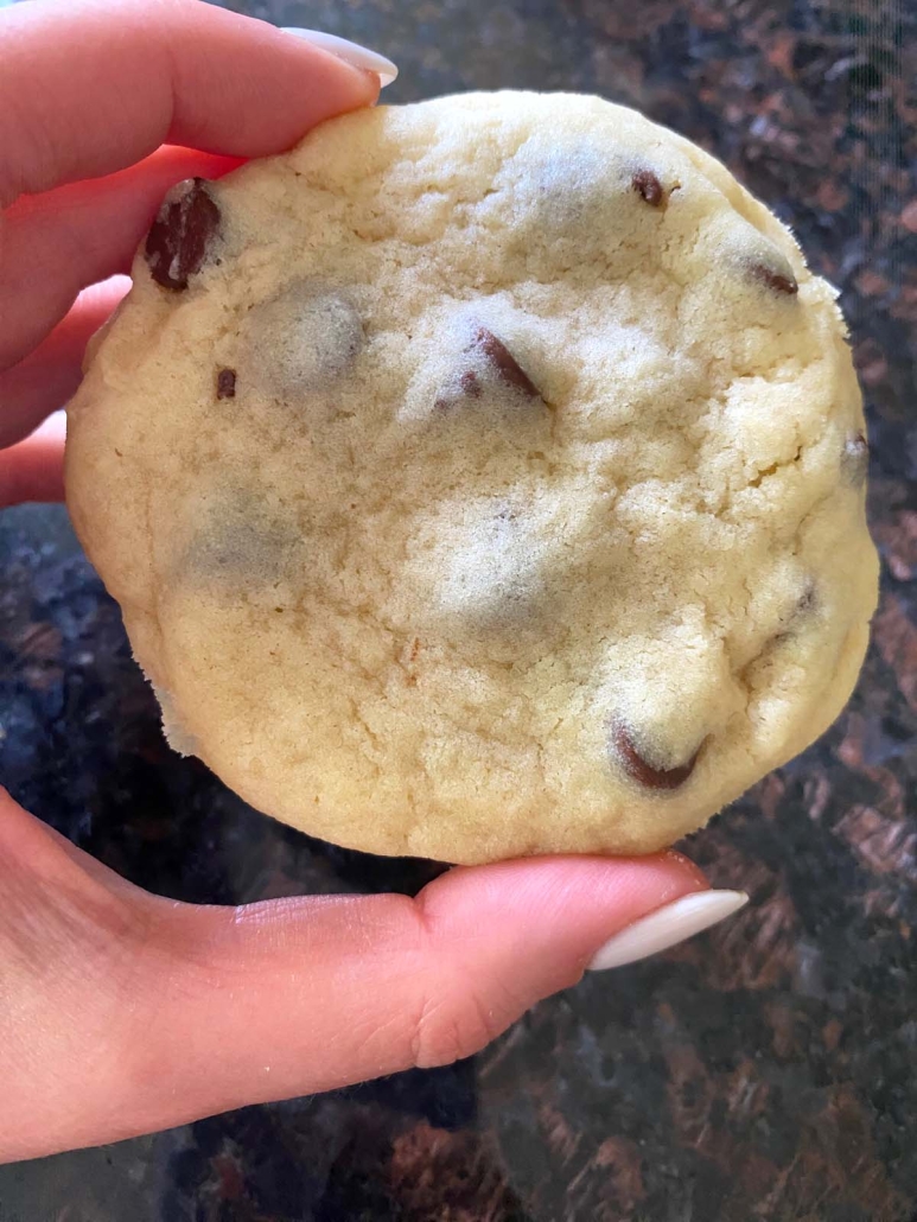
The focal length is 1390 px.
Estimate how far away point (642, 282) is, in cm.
14.7
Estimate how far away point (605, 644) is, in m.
0.14
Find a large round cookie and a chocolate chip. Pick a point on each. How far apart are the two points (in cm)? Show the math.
Large round cookie: at (483, 484), depth ≈ 14.4 cm
Chocolate chip: at (182, 234), depth ≈ 14.8 cm
Gap across the image ≈ 4.2 cm
Depth gap = 14.8 - 14.4 = 0.4 cm
Straight-line distance = √(gap across the image² + depth gap²) = √(4.2² + 0.4²) = 4.2 cm
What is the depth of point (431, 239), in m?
0.15
